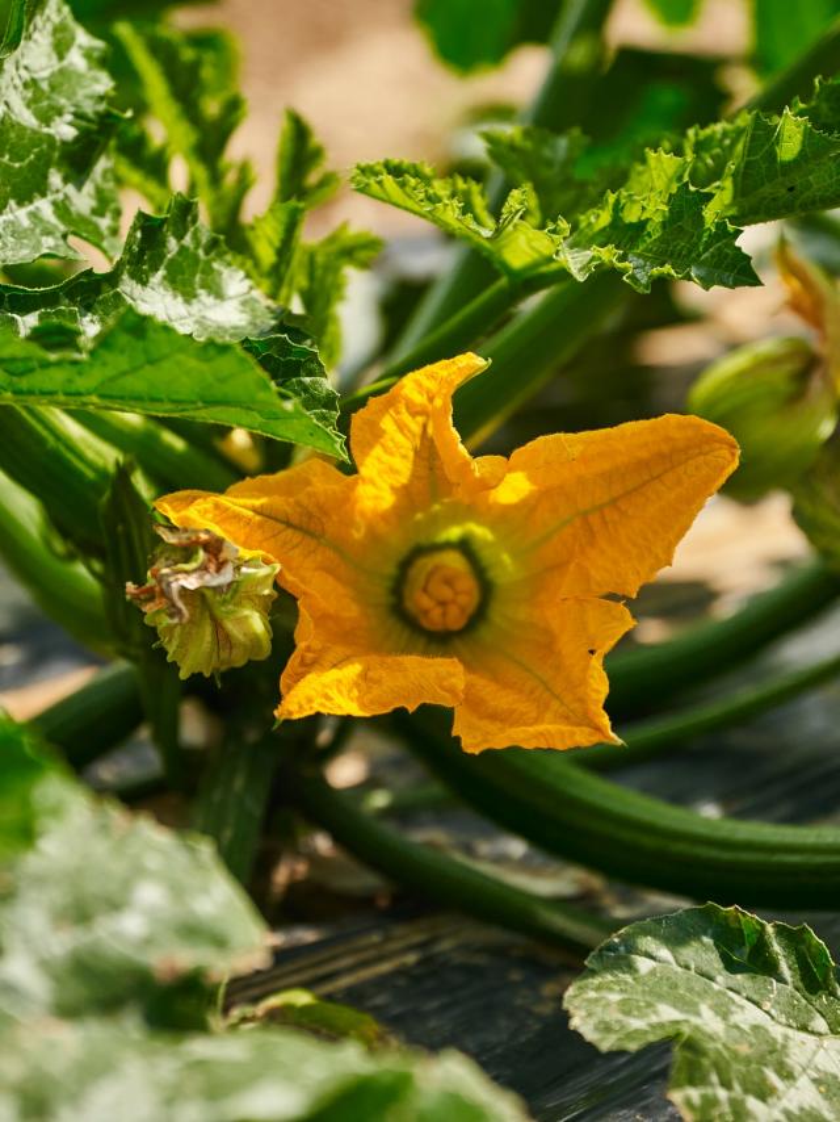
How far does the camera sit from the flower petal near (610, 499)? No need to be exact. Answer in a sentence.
I'd estimate 47 cm.

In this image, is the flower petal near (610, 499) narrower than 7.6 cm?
yes

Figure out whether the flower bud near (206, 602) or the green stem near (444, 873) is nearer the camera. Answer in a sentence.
It looks like the flower bud is nearer.

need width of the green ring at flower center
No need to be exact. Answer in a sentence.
I'd say 2 cm.

